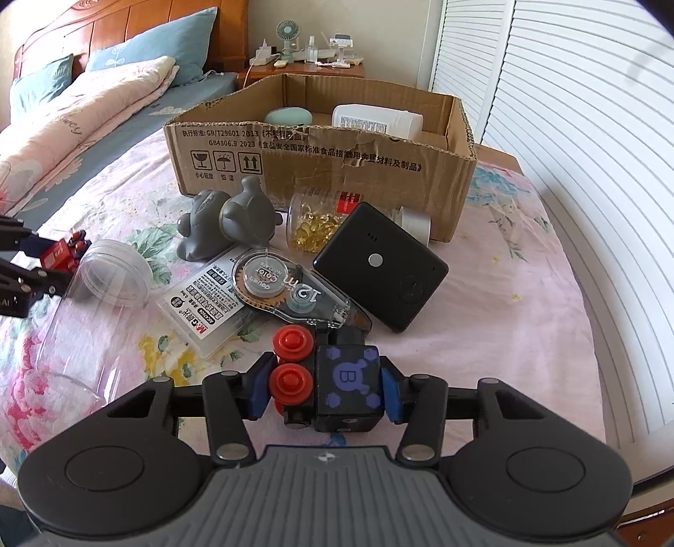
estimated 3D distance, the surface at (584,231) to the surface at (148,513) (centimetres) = 51.6
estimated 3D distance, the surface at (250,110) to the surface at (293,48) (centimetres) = 107.3
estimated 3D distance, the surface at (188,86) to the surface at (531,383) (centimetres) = 126.6
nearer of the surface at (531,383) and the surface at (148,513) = surface at (148,513)
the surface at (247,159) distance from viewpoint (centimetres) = 22.5
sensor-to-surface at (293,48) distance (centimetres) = 104.6
